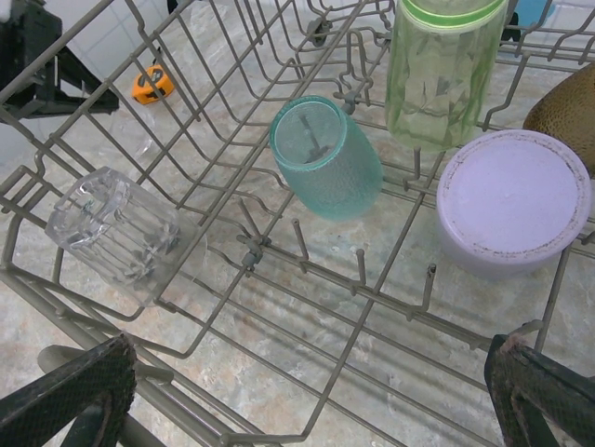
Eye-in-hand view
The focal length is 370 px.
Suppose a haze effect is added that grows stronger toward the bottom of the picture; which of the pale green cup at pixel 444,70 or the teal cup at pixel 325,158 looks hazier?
The teal cup.

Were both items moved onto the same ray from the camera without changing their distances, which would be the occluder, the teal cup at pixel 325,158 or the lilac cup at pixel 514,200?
The lilac cup.

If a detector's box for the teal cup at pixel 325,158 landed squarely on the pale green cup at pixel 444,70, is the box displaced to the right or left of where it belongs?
Right.

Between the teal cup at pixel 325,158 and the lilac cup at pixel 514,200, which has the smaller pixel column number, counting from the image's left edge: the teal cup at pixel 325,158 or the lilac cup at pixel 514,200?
The teal cup.

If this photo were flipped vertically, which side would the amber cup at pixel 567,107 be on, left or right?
Right.

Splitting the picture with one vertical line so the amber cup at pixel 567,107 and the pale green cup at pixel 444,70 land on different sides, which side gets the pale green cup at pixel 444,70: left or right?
Left.

